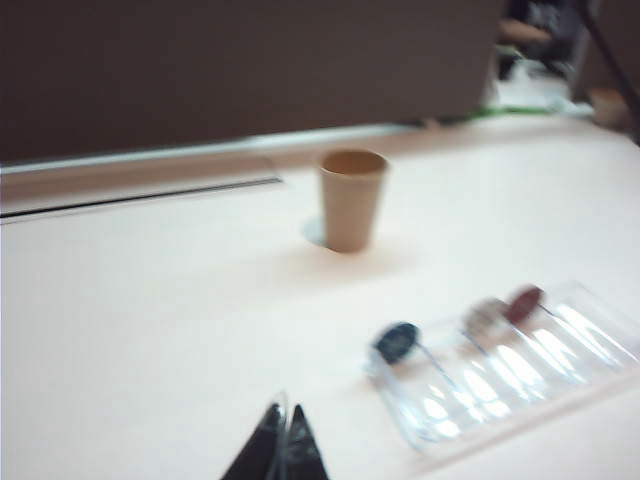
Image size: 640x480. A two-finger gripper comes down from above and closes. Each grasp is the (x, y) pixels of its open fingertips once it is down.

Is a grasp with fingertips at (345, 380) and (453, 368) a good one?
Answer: No

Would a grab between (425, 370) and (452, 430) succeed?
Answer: No

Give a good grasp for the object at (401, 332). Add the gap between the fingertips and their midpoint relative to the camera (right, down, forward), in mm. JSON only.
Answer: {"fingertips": [[338, 366], [442, 345]], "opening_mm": 83, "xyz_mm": [48, 86, 340]}

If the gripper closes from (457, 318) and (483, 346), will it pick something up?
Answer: Yes

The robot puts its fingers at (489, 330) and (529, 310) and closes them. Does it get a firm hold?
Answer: No

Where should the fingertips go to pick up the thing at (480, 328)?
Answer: [[461, 317], [515, 337]]

